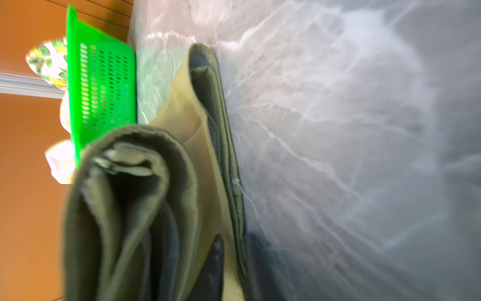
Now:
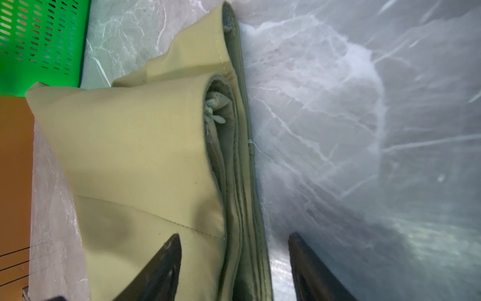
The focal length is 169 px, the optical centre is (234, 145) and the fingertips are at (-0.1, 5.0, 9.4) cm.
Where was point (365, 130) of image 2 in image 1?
[402, 135]
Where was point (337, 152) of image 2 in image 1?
[362, 176]
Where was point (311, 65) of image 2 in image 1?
[302, 61]
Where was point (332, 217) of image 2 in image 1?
[377, 283]
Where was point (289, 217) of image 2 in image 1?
[313, 273]
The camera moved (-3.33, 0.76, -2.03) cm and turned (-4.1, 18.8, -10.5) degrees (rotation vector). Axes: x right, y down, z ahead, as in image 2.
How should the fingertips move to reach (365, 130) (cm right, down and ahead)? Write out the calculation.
Same point in image 1: (402, 135)
Lens distortion: small
Corrected for the turn = (402, 135) rotated by (4.1, -18.8, 10.5) degrees = (317, 146)
Shift in x = 317 − 365 = -48 px
Pixels from centre = 317 − 234 = 83 px
Depth = (focal length × move right − pixels from centre × move ahead) ÷ shift = (169 × (-3.33) − 83 × (-2.03)) ÷ (-48) = (-562.77 − (-168.49)) ÷ (-48) = -394.28 ÷ (-48) = 8.2 cm
Right of the camera = (x − centre x) × depth ÷ focal length = (365 − 234) × 8.2 ÷ 169 = 6.4 cm
Down from the camera = (y − centre y) × depth ÷ focal length = (130 − 145) × 8.2 ÷ 169 = -0.7 cm
Offset = (right, down, depth) − fingertips = (6.4, -0.7, 8.2) − (-0.1, 5.0, 9.4) = (6.5, -5.7, -1.2) cm
Between the fingers? no
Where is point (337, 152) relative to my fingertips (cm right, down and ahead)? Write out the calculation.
Same point in image 1: (362, 176)
Lens distortion: small
Corrected for the turn = (362, 176) rotated by (4.1, -18.8, 10.5) degrees = (284, 174)
Shift in x = 284 − 337 = -53 px
Pixels from centre = 284 − 234 = 50 px
Depth = (focal length × move right − pixels from centre × move ahead) ÷ shift = (169 × (-3.33) − 50 × (-2.03)) ÷ (-53) = (-562.77 − (-101.5)) ÷ (-53) = -461.27 ÷ (-53) = 8.7 cm
Right of the camera = (x − centre x) × depth ÷ focal length = (337 − 234) × 8.7 ÷ 169 = 5.3 cm
Down from the camera = (y − centre y) × depth ÷ focal length = (152 − 145) × 8.7 ÷ 169 = 0.4 cm
Offset = (right, down, depth) − fingertips = (5.3, 0.4, 8.7) − (-0.1, 5.0, 9.4) = (5.4, -4.6, -0.7) cm
Between the fingers? no
